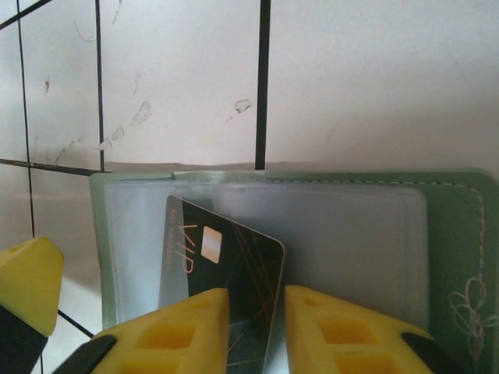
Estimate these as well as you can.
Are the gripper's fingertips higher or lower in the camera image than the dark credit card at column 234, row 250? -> lower
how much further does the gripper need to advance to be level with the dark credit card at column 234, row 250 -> 15 millimetres
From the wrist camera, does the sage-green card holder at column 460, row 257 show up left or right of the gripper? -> right
